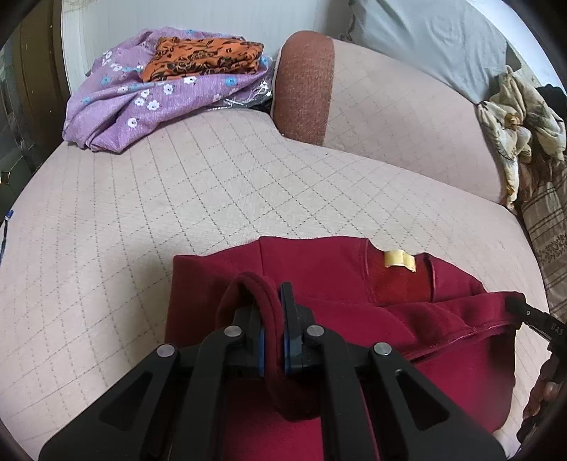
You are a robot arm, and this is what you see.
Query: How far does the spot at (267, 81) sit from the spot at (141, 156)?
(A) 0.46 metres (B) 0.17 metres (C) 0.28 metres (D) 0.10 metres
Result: C
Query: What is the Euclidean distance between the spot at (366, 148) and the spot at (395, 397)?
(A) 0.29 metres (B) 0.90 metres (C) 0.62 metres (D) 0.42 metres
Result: D
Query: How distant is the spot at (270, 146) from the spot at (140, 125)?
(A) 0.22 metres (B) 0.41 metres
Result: A
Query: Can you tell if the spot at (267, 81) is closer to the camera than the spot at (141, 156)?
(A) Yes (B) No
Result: B
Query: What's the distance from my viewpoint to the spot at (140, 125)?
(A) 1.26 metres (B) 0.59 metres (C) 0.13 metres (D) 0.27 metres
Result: D
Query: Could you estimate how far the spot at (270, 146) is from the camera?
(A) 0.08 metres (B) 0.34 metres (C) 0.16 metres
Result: B
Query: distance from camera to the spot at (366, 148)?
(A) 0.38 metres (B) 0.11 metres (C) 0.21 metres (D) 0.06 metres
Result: A
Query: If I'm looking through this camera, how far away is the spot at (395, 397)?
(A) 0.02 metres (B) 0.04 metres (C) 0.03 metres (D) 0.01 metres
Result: B
